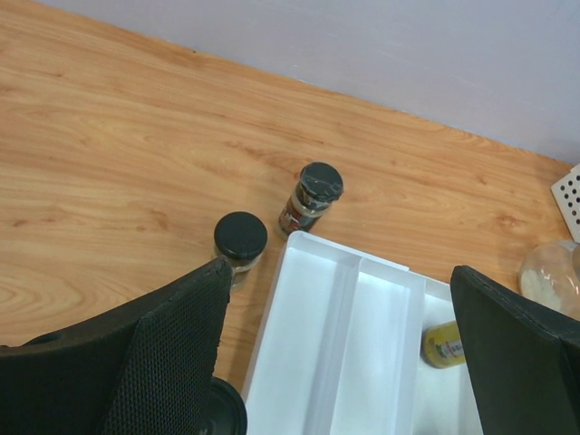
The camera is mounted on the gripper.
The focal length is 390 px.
Q: Which one is less far from the gripper tips: the white divided tray at pixel [342, 380] or the black-lidded jar at pixel [317, 190]? Answer in JSON.
A: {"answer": "black-lidded jar"}
Q: Which direction and how far sideways to align the fingertips with the matte black knobbed lid at pixel [240, 236], in mm? Answer in JSON. Count left as positive.
A: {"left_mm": 82}
Q: How far forward is the matte black knobbed lid at pixel [240, 236], measured from the fingertips along where the gripper points, in mm? Answer in JSON.
A: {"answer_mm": 102}
